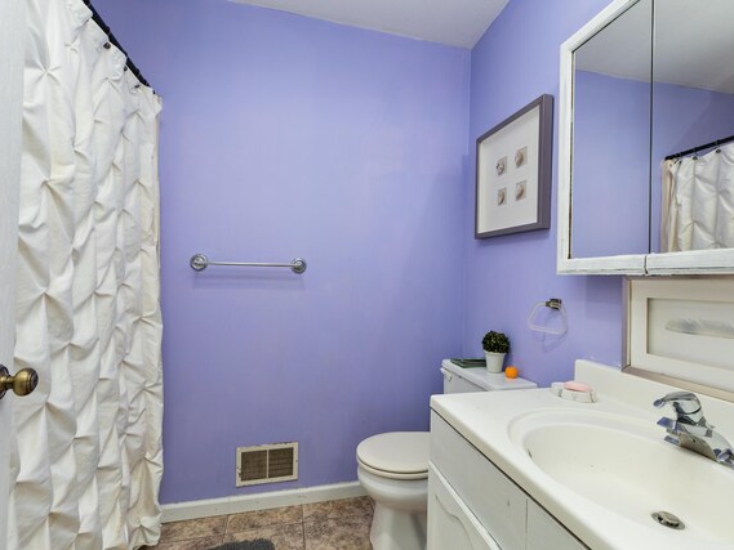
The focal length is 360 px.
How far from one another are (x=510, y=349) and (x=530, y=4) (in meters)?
1.32

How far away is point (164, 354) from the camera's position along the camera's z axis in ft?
5.13

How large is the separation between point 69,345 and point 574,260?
1.32 m

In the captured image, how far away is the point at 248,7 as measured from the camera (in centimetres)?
160

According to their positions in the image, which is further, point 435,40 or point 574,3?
point 435,40

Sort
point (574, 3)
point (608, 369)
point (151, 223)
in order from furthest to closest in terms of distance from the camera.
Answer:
point (151, 223), point (574, 3), point (608, 369)

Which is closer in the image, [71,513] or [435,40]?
[71,513]

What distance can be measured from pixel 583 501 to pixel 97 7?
213 cm

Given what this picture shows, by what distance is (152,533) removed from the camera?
140cm

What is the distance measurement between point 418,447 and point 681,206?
3.73 ft

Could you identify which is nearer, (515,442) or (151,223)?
(515,442)

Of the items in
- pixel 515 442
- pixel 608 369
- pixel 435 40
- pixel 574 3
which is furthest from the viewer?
pixel 435 40

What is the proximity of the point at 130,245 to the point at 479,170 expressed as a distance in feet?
4.67

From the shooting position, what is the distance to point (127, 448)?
1.23 metres

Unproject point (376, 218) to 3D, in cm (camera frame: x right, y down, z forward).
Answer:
(5, -27, 174)

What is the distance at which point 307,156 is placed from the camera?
65.9 inches

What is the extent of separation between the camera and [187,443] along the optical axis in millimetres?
1589

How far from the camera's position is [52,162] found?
861mm

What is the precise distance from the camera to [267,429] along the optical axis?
165 cm

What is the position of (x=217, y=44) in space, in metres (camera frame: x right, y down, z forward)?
(-0.64, -0.99, 1.58)

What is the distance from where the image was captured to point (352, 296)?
173 centimetres

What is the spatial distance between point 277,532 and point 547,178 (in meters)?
1.72

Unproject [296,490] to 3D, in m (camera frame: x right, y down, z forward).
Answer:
(-0.32, 0.98, 1.68)
